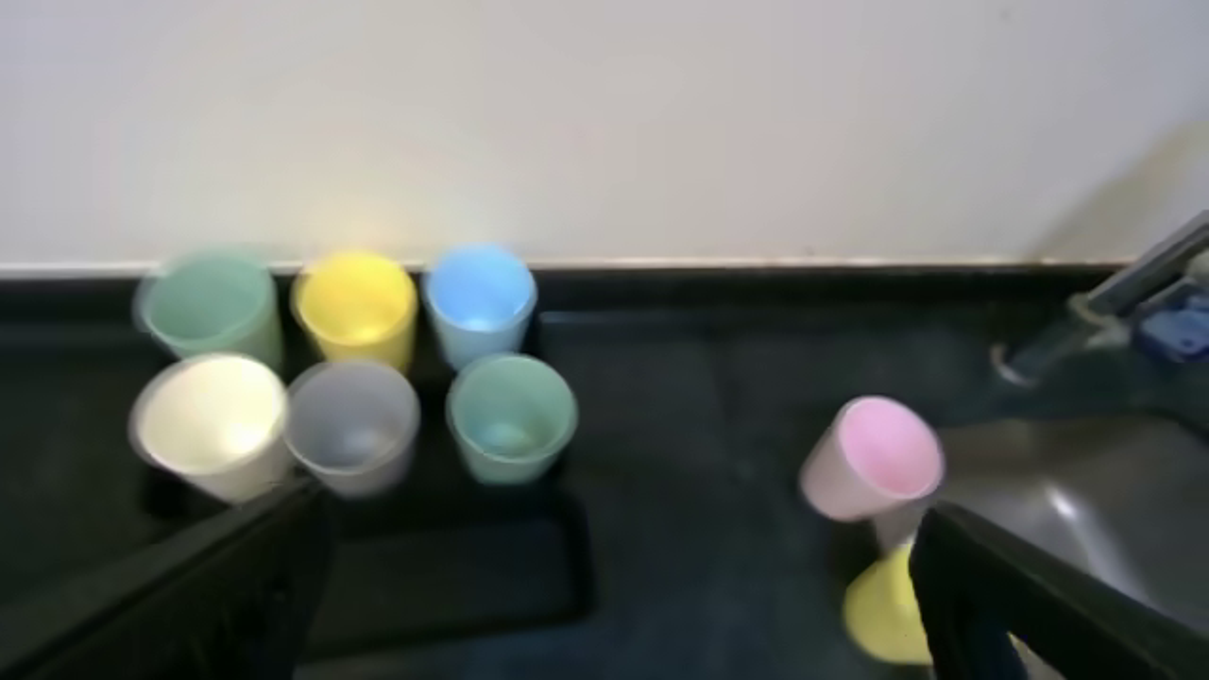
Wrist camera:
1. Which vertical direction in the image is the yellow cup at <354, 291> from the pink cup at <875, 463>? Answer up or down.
up
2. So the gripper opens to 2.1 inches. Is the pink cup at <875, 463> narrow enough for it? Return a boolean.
false
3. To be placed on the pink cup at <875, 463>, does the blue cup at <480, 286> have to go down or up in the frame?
down
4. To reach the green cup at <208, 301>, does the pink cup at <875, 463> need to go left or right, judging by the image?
left
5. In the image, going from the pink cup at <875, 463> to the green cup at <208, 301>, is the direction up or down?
up
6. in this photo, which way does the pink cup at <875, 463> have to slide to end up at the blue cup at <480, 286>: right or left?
left
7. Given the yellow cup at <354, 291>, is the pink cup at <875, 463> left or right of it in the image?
right
